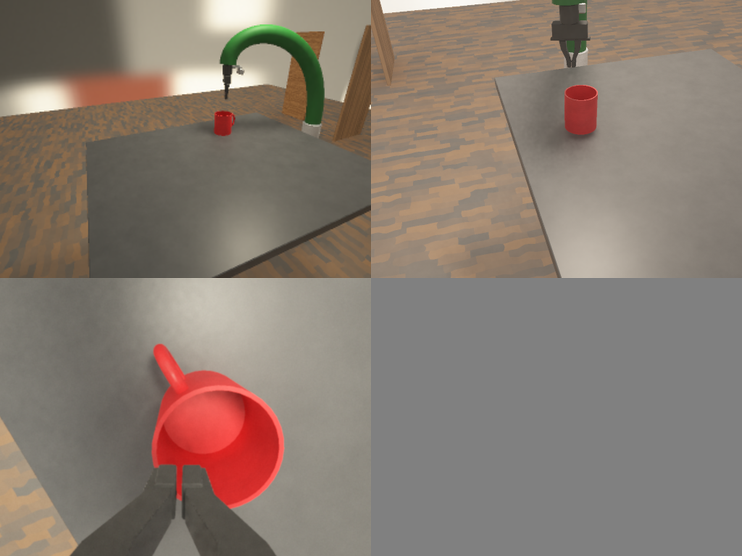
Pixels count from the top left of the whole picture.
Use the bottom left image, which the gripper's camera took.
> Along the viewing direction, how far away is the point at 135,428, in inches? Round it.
about 12 inches
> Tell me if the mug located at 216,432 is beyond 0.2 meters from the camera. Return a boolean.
true
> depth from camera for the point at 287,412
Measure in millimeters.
about 298 millimeters
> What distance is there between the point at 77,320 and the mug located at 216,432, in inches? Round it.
about 7 inches
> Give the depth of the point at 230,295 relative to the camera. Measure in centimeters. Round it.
about 27 centimeters
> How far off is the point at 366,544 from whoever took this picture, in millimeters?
about 340 millimeters
